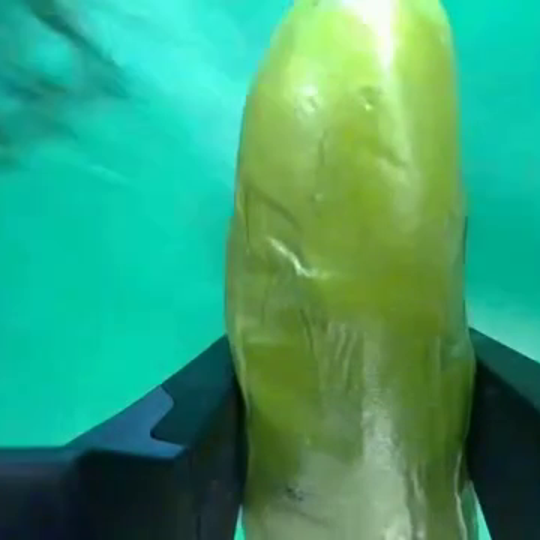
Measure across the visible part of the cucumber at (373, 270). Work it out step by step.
Actual size ≈ 3.8 cm
Opposite edges: (227, 270), (462, 270)
Size in pixels = 462 - 227 = 235 px
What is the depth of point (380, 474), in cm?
7.5
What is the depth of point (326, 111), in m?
0.069
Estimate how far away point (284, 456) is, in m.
0.075
